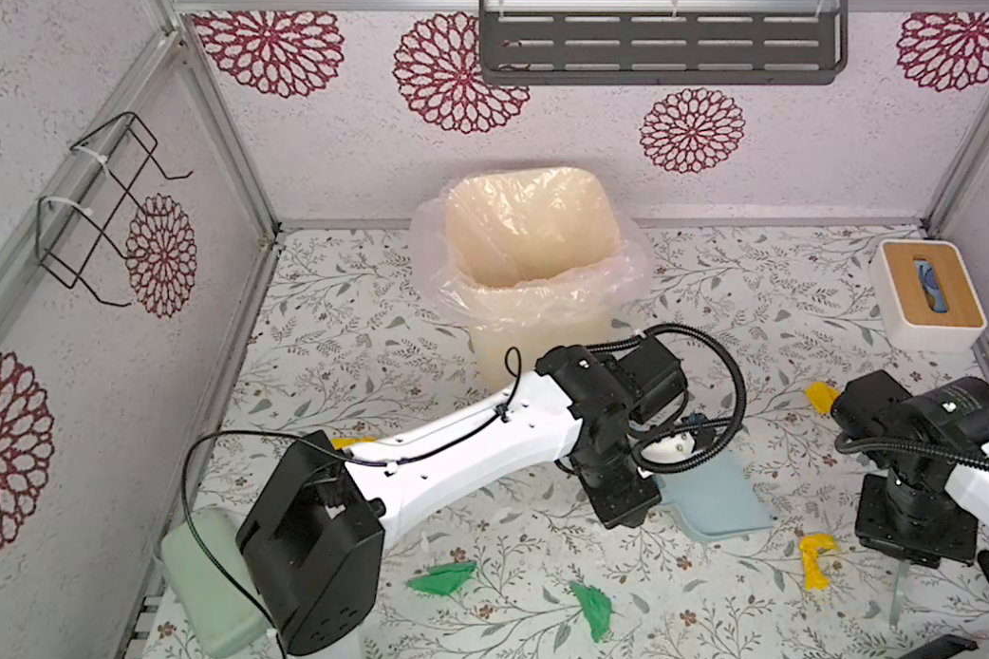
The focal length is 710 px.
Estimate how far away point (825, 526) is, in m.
0.906
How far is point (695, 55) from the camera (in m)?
0.947
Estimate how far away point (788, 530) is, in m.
0.905
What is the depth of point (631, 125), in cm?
114.1
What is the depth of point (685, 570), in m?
0.867
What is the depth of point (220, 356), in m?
1.121
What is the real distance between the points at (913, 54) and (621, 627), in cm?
89.1
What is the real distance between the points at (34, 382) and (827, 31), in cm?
103.0
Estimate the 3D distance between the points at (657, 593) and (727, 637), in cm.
9.2
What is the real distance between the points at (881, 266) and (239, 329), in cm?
103.3
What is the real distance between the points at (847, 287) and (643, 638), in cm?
64.4
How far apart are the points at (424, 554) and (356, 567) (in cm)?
45.8
